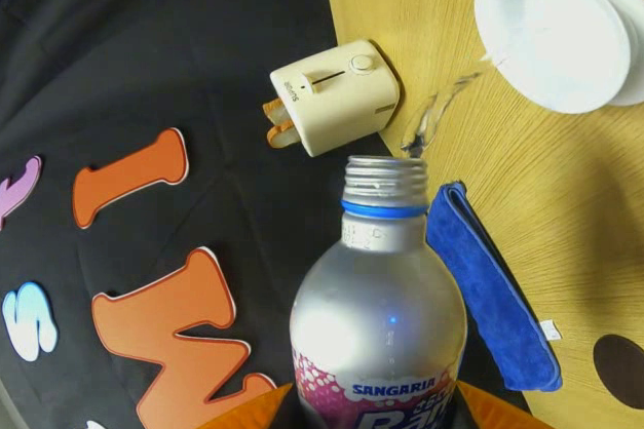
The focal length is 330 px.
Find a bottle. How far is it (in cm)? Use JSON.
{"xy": [377, 319], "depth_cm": 8.6}
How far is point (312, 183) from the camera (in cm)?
53.3
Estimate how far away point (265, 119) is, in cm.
49.1
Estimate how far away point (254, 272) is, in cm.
49.9
